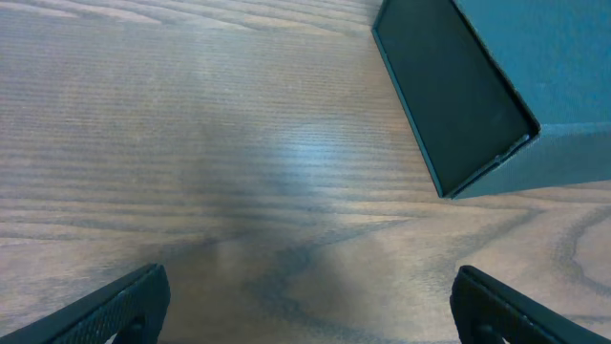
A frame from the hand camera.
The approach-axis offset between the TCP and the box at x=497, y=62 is 106 mm.
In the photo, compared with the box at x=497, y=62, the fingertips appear lower.
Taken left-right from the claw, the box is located 104 mm to the right.
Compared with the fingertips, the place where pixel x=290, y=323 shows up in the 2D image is lower.
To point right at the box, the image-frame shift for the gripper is up.
